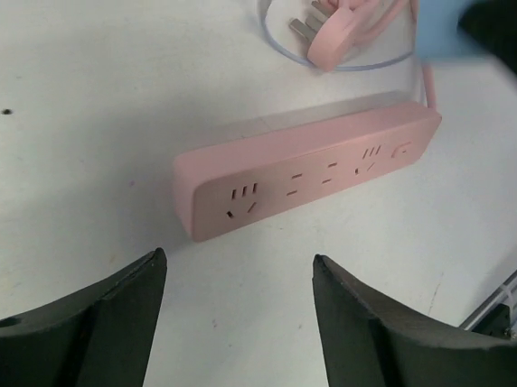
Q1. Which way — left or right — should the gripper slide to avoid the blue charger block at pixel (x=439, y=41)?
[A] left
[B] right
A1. A

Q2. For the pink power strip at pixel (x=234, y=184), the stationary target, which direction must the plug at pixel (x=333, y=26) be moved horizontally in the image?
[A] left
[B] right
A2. A

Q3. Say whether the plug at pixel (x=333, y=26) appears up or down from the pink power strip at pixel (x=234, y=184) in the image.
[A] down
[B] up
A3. B

